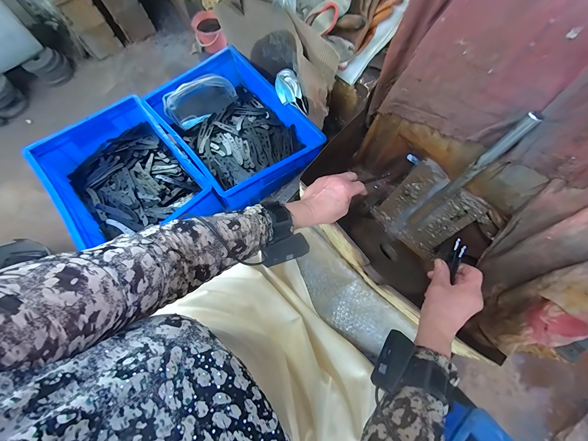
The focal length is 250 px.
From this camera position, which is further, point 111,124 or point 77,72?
point 77,72

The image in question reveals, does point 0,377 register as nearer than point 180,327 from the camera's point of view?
Yes

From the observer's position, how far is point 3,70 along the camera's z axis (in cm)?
139.3

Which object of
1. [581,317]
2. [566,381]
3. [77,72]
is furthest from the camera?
[77,72]

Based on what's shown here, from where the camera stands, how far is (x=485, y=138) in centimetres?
39.4

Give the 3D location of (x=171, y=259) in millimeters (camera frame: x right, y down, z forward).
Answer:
(-133, 42, 269)

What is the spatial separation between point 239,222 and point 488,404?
152.0 centimetres

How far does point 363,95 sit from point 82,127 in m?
0.71

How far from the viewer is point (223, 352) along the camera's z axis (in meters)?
0.24

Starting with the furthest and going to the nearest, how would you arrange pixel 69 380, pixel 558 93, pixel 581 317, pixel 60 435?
pixel 581 317 > pixel 558 93 > pixel 69 380 > pixel 60 435

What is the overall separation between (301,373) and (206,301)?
227 mm

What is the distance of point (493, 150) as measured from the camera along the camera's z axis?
14.86 inches

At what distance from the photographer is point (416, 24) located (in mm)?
422

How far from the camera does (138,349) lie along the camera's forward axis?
20.5cm

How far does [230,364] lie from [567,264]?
1.766 feet

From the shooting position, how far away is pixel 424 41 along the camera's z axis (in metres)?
0.40

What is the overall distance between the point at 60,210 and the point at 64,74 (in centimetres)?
174.2

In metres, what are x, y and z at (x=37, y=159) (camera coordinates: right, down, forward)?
(-0.630, -0.151, 0.612)

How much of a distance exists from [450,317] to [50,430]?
414mm

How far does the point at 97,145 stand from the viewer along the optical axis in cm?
70.8

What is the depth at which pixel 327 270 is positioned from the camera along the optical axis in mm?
599

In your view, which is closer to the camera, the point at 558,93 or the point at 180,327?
the point at 180,327

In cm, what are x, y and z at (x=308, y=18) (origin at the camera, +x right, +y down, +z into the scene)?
(2.9, -41.4, 50.9)
